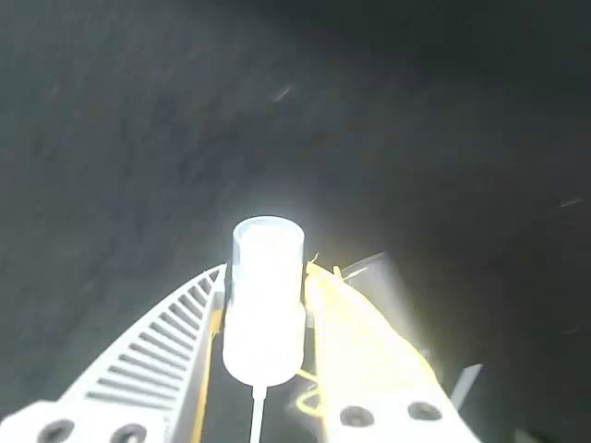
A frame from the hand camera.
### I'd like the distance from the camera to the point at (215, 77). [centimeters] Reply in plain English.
The point at (215, 77) sits 33 cm from the camera.

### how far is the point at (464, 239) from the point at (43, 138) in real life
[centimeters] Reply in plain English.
Measured point to point, the point at (43, 138) and the point at (464, 239) are 34 cm apart.

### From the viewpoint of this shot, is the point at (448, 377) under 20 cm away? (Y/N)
N

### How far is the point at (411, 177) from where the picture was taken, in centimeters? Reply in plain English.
Seen from the camera, the point at (411, 177) lies at a depth of 32 cm.

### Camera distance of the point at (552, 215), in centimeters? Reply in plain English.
The range from the camera to the point at (552, 215) is 31 cm.

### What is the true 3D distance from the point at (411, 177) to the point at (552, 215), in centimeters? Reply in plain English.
Measured point to point, the point at (411, 177) and the point at (552, 215) are 10 cm apart.

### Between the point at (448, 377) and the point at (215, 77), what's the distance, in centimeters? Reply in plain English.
The straight-line distance between the point at (448, 377) and the point at (215, 77) is 28 cm.

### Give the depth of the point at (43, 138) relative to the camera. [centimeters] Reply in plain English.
By my estimate, the point at (43, 138) is 34 cm from the camera.

